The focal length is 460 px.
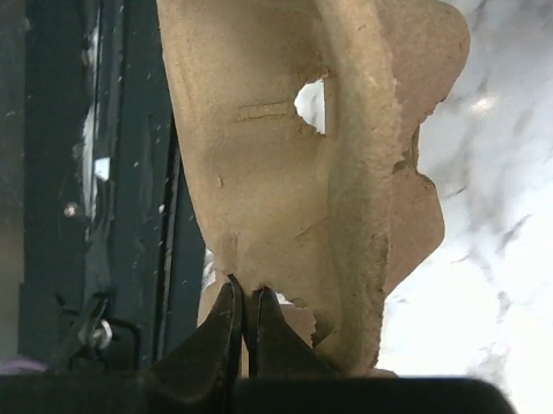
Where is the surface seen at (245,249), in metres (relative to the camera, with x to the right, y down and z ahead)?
(-0.010, 0.013, 0.143)

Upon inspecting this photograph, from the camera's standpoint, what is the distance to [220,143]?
0.144 m

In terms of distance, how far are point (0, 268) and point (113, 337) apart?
0.118m

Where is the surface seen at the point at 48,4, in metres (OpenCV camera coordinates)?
(-0.164, -0.146, 0.331)

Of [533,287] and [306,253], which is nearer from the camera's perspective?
[306,253]

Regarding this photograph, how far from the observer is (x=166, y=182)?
1.077ft

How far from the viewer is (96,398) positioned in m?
0.032

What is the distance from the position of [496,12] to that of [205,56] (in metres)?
0.201

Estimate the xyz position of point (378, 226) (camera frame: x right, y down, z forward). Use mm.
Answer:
(20, 4, 90)

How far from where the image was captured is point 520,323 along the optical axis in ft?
0.903

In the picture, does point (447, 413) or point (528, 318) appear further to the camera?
point (528, 318)

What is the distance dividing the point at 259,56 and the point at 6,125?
30.1 centimetres

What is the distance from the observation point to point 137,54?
1.053ft

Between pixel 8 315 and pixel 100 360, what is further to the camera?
pixel 8 315

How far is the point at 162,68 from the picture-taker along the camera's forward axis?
31.8 cm

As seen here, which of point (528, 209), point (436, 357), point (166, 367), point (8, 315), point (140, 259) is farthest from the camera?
point (8, 315)

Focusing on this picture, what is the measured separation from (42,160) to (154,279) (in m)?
0.127

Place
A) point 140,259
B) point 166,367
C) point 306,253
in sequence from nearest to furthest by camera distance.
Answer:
1. point 166,367
2. point 306,253
3. point 140,259

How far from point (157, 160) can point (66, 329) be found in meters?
0.162

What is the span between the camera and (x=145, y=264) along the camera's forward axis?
0.340 metres

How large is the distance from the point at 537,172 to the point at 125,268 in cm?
28.6

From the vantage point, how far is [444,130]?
27.4 centimetres

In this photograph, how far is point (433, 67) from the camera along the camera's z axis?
0.112m
